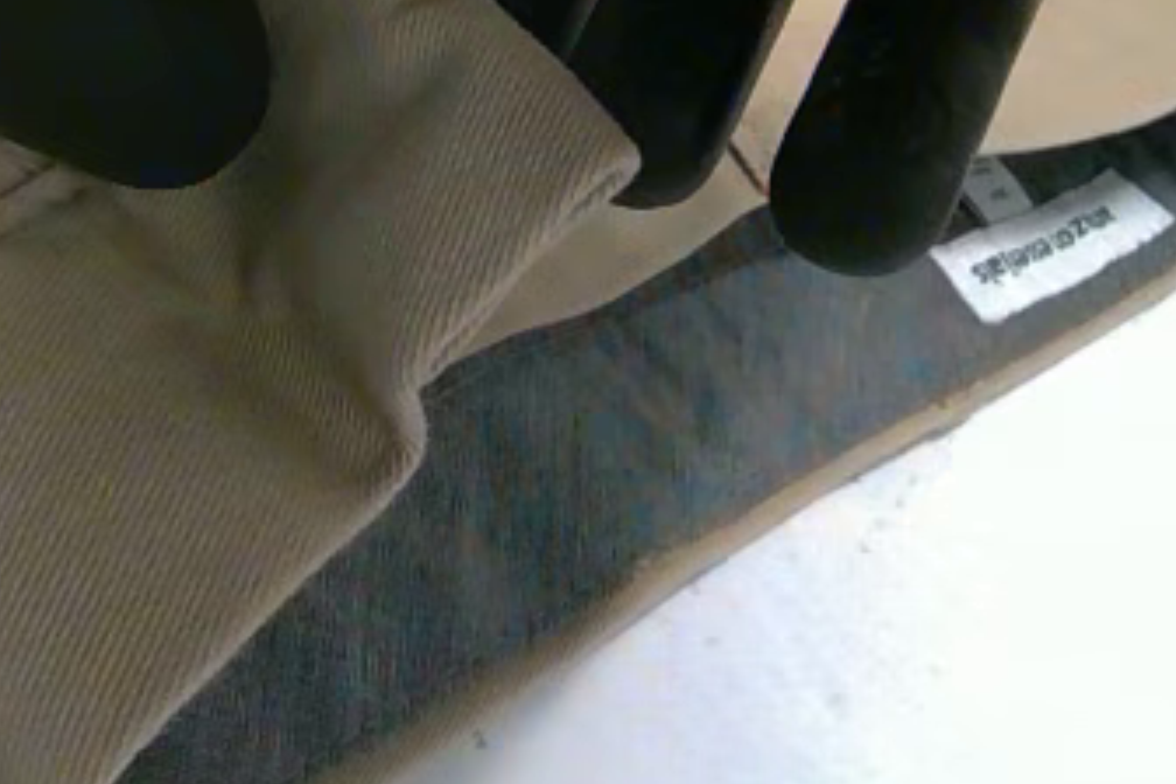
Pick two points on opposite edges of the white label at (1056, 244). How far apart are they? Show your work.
Real size ≈ 1.6 cm
Edges: (1039, 208), (1075, 284)
Size in the image = √((1075 − 1039)² + (284 − 208)²) = 84 px
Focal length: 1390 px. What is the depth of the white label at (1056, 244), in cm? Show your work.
Distance from the camera = focal length × real size ÷ size in the image = 1390 × 1.6 ÷ 84 = 26.5 cm
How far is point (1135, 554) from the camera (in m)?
0.212
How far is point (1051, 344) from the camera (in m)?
0.234
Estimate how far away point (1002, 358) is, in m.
0.224
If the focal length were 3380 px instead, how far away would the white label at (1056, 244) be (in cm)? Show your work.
Distance from the camera = focal length × real size ÷ size in the image = 3380 × 1.6 ÷ 84 = 64.4 cm
